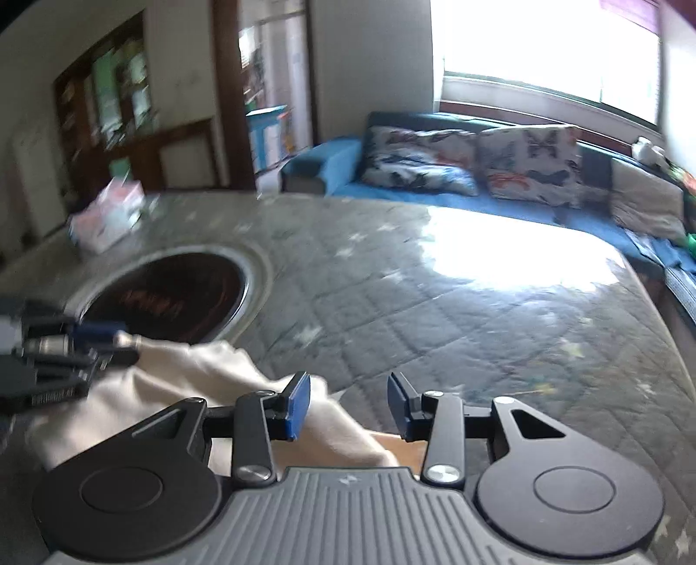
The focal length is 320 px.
### Tell me the distance from the viewpoint to the point at [423, 237]. Answer in a sentence.
The distance from the camera to the point at [423, 237] is 16.1 inches.

### So how far away from us is the point at [247, 188] in this picture? Answer in a sentence.
Measured from the camera, the point at [247, 188] is 99.0 inches away.

### Which is further into the scene, the point at [410, 344] or the point at [510, 272]? Answer in a sentence.
Given the point at [410, 344] and the point at [510, 272], the farther one from the lens is the point at [510, 272].

### What is the distance between the point at [477, 302] and the point at [423, 237], measured point to point? Answer in a sentence.
The segment joining the point at [477, 302] and the point at [423, 237] has a length of 5.6 inches.

### What's the distance from my viewpoint to the point at [477, 302]? Answer in a sentence.
As far as I can tell, the point at [477, 302] is 11.7 inches from the camera.

### distance camera the point at [510, 181]
Answer in a sentence.
The estimated depth of the point at [510, 181] from the camera is 59.1 inches.

